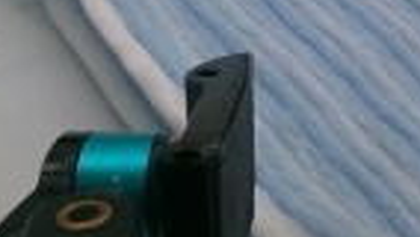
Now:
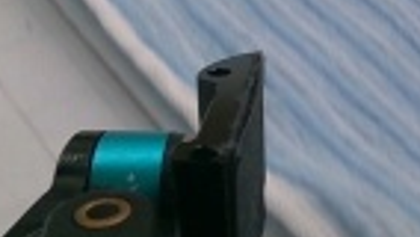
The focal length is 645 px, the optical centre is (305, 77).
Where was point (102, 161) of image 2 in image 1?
on the gripper
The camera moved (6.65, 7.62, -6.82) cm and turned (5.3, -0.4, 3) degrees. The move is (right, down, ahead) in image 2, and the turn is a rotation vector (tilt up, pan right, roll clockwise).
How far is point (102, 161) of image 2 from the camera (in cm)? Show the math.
Match in image 1: it moves with the camera, so can't triangulate
Depth by eye ~ 7.8 cm
